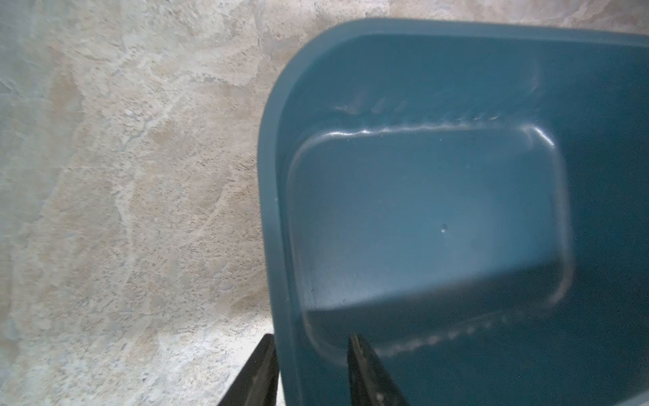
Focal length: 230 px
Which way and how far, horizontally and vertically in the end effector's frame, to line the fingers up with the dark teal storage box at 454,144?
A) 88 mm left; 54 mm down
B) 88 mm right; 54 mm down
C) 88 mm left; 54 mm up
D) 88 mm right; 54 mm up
D

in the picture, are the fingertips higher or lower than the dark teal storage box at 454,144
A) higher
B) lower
B

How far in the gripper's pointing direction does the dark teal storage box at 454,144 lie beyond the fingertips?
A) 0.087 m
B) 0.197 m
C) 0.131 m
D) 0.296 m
A

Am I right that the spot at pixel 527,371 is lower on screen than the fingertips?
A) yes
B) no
A

